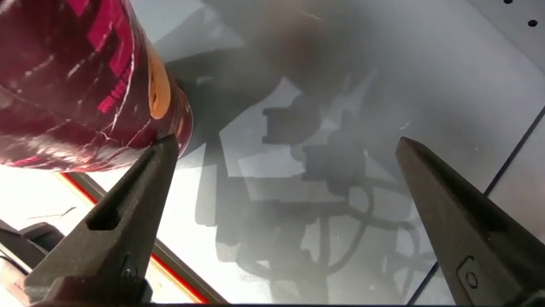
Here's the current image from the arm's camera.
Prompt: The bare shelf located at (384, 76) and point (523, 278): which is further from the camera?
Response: Farther: the bare shelf located at (384, 76)

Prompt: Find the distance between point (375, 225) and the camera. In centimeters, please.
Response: Depth: 20.5 cm.

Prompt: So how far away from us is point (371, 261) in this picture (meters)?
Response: Close to 0.201 m.

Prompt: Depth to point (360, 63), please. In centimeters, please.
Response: Point (360, 63) sits about 22.7 cm away.

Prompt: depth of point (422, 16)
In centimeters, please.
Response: Maybe 24.8 cm.

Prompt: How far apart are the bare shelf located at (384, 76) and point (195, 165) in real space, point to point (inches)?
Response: Roughly 6.5 in in a straight line.

